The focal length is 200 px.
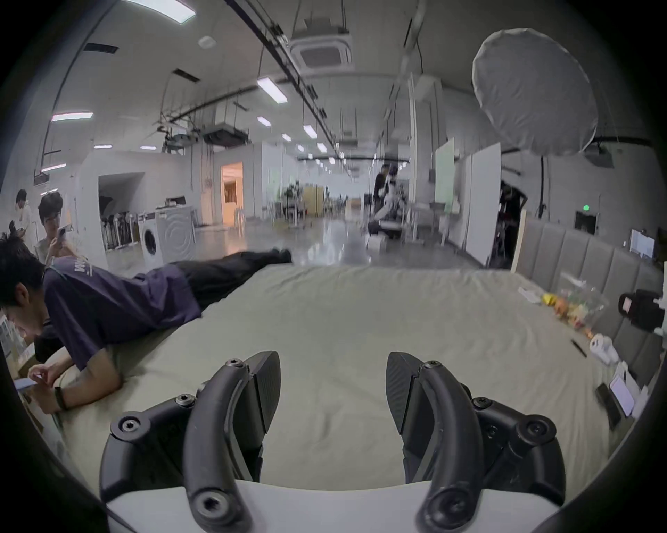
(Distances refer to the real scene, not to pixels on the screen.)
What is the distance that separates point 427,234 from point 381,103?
4980 mm

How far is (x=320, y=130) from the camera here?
6398 mm

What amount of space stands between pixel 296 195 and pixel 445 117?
5.526 meters

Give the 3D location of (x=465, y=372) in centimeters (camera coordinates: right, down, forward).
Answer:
(29.1, 23.4, 33.4)

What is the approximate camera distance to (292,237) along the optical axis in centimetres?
429.9

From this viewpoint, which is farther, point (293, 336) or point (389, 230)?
point (389, 230)

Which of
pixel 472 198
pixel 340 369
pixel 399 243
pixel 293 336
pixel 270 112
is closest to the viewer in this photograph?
pixel 340 369

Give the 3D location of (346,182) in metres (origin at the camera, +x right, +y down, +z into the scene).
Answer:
(0.469, -3.226, 7.020)

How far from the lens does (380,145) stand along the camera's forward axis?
643.6 centimetres

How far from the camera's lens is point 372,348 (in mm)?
439

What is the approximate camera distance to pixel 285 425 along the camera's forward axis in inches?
9.81

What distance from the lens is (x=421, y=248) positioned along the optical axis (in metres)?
3.375

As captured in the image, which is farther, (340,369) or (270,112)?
(270,112)

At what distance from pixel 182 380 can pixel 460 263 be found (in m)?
3.267

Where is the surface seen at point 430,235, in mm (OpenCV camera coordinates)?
(2398, -791, 4478)

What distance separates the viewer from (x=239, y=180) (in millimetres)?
6345

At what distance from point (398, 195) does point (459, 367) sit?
13.115 feet

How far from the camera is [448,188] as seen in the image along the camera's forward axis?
3.298 m

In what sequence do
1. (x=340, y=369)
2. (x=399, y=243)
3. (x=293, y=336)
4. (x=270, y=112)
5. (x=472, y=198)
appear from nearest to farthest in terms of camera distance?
(x=340, y=369)
(x=293, y=336)
(x=472, y=198)
(x=399, y=243)
(x=270, y=112)

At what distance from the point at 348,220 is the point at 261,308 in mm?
5941

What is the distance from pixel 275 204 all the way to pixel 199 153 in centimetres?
359.3

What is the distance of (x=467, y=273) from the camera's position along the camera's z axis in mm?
887

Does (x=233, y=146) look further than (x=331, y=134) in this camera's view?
No
